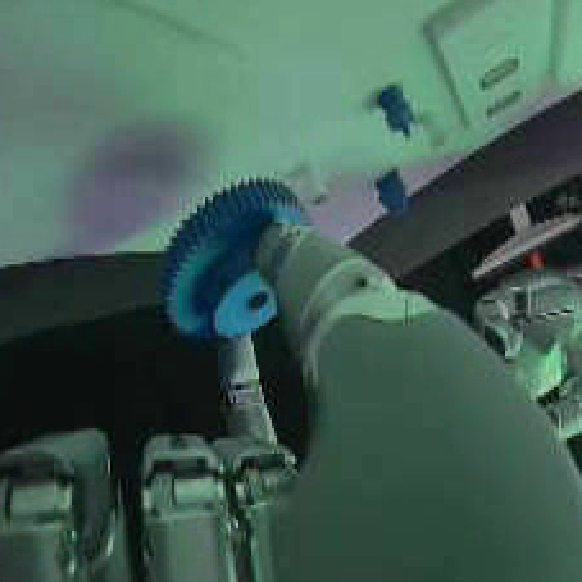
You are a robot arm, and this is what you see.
Estimate the distance between the camera and the spot at pixel (367, 173).
237 mm
Would you say the spot at pixel (393, 47) or the spot at pixel (488, 134) is farther from the camera?
the spot at pixel (488, 134)
Tell me the distance from the camera to the spot at pixel (203, 167).
157 mm
Depth estimate for the spot at pixel (185, 132), please.
133 mm
